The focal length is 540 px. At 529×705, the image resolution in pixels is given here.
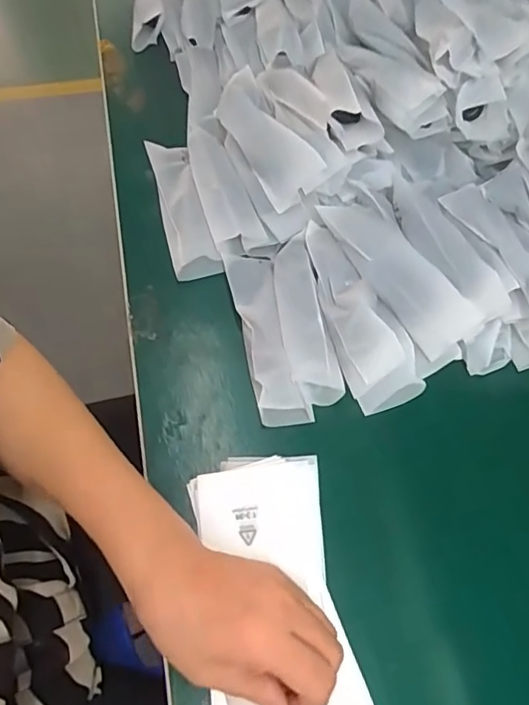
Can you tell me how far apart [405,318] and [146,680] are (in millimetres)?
400

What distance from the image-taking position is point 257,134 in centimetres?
49.8

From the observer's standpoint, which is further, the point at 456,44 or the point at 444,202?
the point at 444,202

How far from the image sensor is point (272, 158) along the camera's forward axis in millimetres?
490

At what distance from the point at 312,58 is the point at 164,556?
47.8 centimetres

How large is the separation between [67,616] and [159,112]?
0.486 meters

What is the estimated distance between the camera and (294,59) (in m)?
0.532

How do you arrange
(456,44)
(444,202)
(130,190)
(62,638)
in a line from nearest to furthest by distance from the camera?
(62,638) → (456,44) → (444,202) → (130,190)

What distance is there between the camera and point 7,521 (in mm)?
389

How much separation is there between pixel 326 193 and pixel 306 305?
110 mm

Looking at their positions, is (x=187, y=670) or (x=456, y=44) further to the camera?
(x=456, y=44)

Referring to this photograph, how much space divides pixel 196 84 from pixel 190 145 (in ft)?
0.315

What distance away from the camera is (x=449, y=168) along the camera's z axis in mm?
499

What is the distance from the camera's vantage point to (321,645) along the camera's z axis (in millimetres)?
300

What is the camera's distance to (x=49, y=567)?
0.394 m

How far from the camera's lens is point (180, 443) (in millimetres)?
416

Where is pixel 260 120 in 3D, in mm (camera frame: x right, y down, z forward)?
(-4, -216, 496)

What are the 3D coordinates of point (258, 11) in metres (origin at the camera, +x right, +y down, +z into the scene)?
(-0.006, -0.368, 0.574)

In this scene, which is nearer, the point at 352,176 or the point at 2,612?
the point at 2,612

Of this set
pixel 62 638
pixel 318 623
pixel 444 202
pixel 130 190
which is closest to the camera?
pixel 318 623

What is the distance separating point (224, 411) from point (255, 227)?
0.545ft

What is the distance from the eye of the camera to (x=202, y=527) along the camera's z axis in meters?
0.370

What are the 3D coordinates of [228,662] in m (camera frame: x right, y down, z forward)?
(-0.019, 0.164, 0.287)
